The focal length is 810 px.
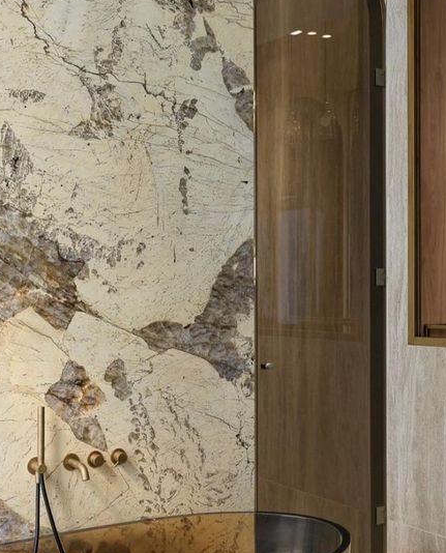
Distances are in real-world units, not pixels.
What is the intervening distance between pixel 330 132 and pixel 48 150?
1207 mm

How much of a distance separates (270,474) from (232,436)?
266 millimetres

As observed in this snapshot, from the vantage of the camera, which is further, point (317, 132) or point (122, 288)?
point (317, 132)

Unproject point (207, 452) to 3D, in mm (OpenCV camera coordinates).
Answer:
(-57, 638, 2939)

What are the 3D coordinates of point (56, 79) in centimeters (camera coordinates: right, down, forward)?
(-54, -64, 266)

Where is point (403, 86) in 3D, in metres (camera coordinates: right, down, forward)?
(0.73, -0.77, 3.35)

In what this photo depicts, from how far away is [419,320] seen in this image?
327cm

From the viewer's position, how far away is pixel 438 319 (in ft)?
10.5

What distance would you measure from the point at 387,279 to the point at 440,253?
268 mm

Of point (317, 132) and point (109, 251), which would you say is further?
point (317, 132)

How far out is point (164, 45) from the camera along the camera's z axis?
2888 mm

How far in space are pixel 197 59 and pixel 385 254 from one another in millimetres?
1132

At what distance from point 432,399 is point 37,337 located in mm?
1550

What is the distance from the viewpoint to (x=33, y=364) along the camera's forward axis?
2.61m

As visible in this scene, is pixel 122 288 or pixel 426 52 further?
pixel 426 52

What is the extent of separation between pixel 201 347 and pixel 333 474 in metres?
0.83

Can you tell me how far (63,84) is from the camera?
8.78 ft

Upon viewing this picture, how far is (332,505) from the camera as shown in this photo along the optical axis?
3.26 meters

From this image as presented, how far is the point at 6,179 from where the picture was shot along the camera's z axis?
8.42ft

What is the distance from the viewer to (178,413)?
9.46 feet

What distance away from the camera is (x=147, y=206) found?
9.30ft
